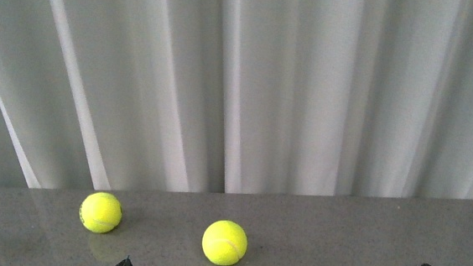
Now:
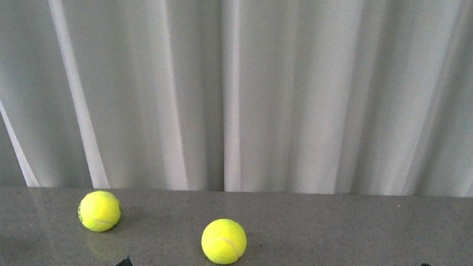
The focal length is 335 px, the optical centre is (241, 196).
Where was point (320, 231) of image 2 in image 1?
[320, 232]
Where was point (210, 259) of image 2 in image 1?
[211, 260]
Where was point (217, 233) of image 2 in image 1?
[218, 235]
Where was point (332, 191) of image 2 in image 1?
[332, 193]
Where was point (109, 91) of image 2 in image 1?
[110, 92]
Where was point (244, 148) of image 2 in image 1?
[245, 150]
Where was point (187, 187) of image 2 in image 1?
[188, 189]
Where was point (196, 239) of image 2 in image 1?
[197, 240]
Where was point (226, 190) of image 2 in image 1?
[227, 191]
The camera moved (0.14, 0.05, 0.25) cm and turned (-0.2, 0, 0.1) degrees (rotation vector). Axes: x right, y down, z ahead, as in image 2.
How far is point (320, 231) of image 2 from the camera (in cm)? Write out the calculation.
In image 1: (320, 232)
Lens distortion: small
Without the rotation = (320, 232) rotated by (0.2, 0, -0.1) degrees = (320, 231)
Disparity in x = 320 − 320 = 0 px, too small to triangulate
Estimated depth ≈ 59.1 cm
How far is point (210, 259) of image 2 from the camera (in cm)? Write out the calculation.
In image 1: (211, 260)
Lens distortion: small
Without the rotation = (211, 260) rotated by (0.2, 0, -0.1) degrees = (211, 259)
Disparity in x = 211 − 210 = 1 px, too small to triangulate
Estimated depth ≈ 49.8 cm
